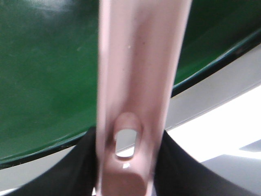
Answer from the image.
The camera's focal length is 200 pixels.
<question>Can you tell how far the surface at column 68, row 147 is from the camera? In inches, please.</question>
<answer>It's 9.3 inches away.</answer>
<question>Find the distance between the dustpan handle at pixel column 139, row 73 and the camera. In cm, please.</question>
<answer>I'd say 10.8 centimeters.</answer>
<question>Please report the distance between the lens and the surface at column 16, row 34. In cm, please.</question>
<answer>Estimated at 15.2 centimeters.</answer>
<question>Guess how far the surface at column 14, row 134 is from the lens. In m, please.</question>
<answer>Looks like 0.231 meters.</answer>
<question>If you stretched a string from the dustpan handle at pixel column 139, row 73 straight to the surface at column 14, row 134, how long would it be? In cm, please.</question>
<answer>roughly 19.0 centimeters</answer>
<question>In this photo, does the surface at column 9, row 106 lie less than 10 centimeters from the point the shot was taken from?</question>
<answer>No</answer>
